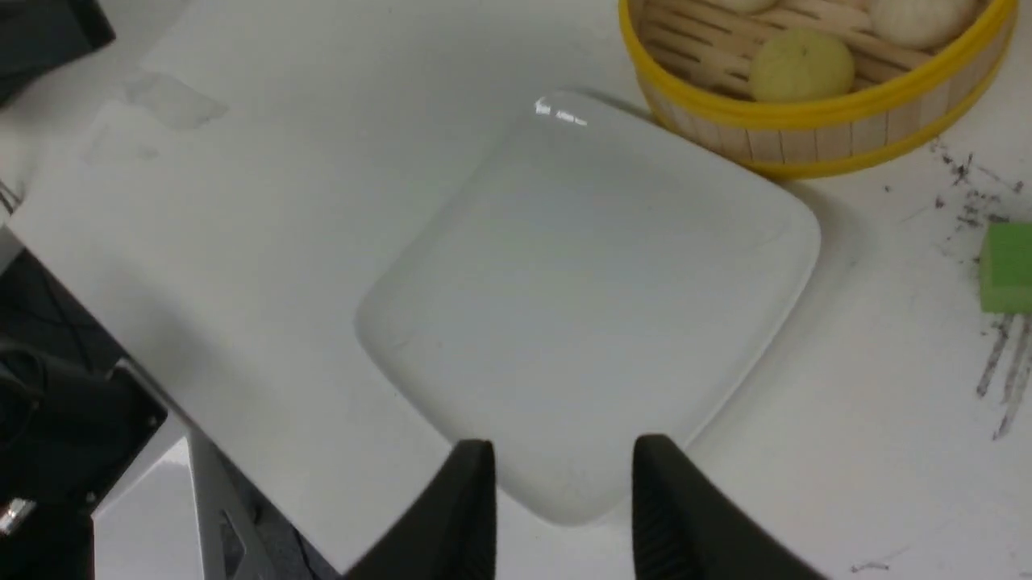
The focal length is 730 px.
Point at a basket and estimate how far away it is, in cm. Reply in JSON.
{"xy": [693, 43], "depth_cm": 47.2}
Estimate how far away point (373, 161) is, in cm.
59.0
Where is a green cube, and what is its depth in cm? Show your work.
Position in the image: (1004, 272)
Edge pixels: (1005, 223), (1005, 312)
Size in the image = 312 - 223 = 89 px
Actual size ≈ 4.4 cm
Depth = focal length * actual size / size in the image = 730 * 4.4 / 89 = 36.1 cm
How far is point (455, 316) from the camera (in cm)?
49.1
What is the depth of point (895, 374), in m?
0.379
